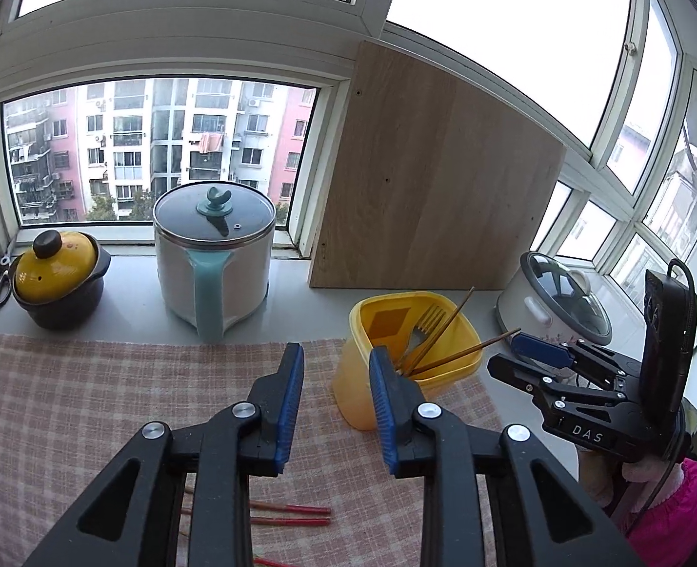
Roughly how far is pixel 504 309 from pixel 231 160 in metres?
0.603

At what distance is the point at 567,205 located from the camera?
2.707 feet

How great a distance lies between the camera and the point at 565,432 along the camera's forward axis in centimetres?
12.3

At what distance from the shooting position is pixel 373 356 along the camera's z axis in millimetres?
110

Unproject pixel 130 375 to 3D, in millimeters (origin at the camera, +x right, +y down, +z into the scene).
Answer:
(-271, 118, 292)

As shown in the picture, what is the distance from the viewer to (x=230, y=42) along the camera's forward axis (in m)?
0.279

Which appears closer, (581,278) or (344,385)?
(344,385)

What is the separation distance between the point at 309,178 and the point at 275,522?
50.1cm

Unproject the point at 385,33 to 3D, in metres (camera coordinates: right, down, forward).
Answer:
(0.066, -0.406, 0.363)

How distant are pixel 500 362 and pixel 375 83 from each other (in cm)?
38.4

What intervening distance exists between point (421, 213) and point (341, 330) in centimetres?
24.5

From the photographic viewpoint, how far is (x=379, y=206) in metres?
0.475

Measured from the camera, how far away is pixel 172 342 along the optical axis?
13.94 inches

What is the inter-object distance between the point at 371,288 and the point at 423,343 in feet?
0.730

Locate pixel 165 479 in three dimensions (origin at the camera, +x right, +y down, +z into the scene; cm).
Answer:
(-4.4, 4.9, 5.2)

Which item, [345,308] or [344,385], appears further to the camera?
[345,308]

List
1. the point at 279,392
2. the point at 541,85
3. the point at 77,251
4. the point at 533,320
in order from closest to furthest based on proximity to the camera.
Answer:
the point at 279,392 → the point at 77,251 → the point at 533,320 → the point at 541,85

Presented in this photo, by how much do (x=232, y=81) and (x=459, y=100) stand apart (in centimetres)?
36.9

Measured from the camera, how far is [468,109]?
1.370 ft

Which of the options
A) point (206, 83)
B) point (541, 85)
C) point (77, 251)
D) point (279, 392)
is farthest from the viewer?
point (541, 85)

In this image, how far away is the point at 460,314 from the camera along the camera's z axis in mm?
347

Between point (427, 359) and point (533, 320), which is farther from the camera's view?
point (533, 320)

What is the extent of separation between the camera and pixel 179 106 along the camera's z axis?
1.211 ft
